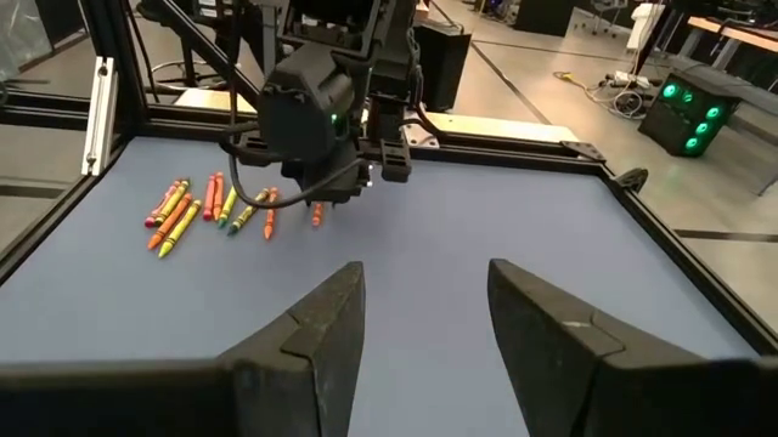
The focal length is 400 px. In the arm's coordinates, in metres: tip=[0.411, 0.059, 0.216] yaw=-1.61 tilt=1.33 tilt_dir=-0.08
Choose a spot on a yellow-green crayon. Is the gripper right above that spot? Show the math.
Yellow-green crayon: at (172, 240)
Where the gripper would land: below the image
Gap right in the image ≈ -0.203 m
Gap up in the image ≈ 0.232 m
Image right, in the arm's axes = (cos(yaw), sin(yaw)) = (cos(-1.61), sin(-1.61)) = (-0.039, -0.999)
Image up, in the arm's axes = (-sin(yaw), cos(yaw)) = (0.999, -0.039)
Move = gap right * image right + gap up * image up = -0.203 * (-0.039, -0.999) + 0.232 * (0.999, -0.039) = (0.240, 0.194) m
New position = tip + move = (0.411, 0.059) + (0.240, 0.194) = (0.651, 0.253) m
Distance to move = sqrt(0.240^2 + 0.194^2) = 0.309 m
Lined up (within 0.02 m)? 0.309 >= 0.02, so no
